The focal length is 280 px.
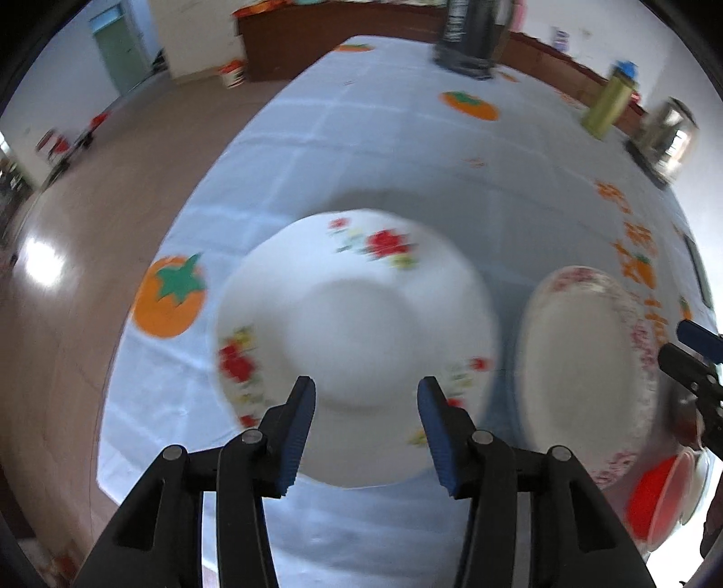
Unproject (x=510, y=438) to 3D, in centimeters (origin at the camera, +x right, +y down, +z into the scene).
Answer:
(10.5, 9.1, 16.5)

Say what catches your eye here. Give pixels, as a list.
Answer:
- red bowl [664,497]

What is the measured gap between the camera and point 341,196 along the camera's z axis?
23.2 cm

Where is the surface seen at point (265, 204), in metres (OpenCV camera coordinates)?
(-0.091, -0.098, 0.230)

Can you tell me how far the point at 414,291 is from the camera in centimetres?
19.4

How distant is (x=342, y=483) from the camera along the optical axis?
0.131m

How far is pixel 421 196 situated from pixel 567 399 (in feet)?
0.710

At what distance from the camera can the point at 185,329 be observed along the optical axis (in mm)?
190

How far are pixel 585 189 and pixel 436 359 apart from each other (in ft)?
1.089

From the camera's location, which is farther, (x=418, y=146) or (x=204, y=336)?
(x=418, y=146)

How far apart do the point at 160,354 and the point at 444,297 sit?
0.742ft

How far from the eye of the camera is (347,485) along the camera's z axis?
0.130 metres

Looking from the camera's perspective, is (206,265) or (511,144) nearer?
(206,265)

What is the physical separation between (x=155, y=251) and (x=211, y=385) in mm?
1449

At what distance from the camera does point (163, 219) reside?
122.2 centimetres

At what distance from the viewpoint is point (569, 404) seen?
168 mm

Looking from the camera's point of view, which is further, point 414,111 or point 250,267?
point 414,111

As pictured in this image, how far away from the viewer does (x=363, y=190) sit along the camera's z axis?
0.235 meters
